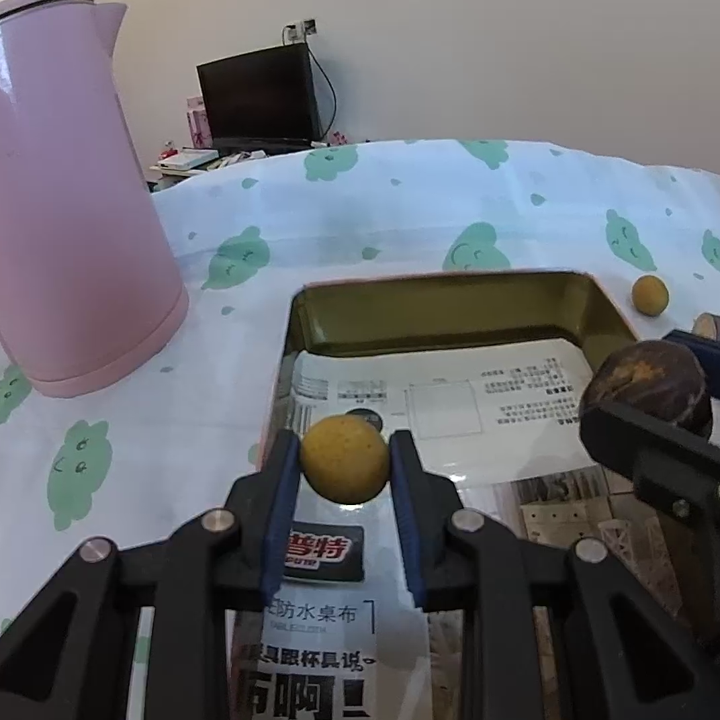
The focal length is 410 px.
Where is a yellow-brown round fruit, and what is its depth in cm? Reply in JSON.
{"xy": [346, 465], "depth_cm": 10.4}
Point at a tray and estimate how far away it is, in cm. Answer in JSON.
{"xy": [598, 309], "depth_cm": 16.5}
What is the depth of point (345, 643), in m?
0.106
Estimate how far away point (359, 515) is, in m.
0.144
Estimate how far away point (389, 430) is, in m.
0.175
